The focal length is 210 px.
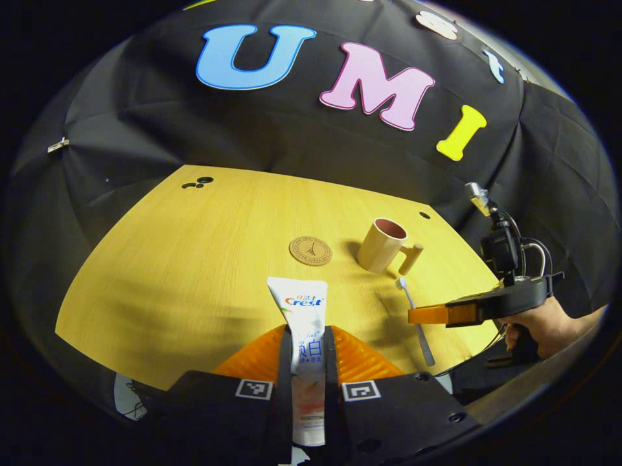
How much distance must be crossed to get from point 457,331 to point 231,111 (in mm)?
866

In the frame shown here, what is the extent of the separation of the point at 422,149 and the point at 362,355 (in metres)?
0.831

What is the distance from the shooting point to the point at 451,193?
0.832 meters

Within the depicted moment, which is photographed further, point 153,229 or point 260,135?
point 260,135

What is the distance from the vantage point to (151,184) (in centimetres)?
57.8

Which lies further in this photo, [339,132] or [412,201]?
[412,201]

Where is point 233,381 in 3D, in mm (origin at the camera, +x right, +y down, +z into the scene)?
(-32, 68, 59)

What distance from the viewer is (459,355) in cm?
25.0

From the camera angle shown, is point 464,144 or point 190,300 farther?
point 464,144

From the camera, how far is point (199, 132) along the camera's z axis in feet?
1.742

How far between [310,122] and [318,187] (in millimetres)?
258

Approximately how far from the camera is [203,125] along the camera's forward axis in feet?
1.693

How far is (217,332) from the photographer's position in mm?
228

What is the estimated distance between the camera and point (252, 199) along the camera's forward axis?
54.3 cm

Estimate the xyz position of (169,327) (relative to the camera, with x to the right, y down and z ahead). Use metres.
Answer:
(-0.194, 0.144, 0.208)

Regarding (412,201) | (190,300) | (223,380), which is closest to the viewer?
(223,380)

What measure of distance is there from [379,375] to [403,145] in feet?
2.617

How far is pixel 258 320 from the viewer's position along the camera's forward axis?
0.266 metres

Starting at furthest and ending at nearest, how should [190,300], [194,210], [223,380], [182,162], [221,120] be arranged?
[182,162] > [221,120] > [194,210] > [190,300] > [223,380]

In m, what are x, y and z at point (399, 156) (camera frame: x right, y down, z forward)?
(0.334, -0.333, 0.691)

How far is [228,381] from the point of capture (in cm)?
5.9

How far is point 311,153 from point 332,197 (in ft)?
0.613

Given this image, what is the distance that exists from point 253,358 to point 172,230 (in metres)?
0.391
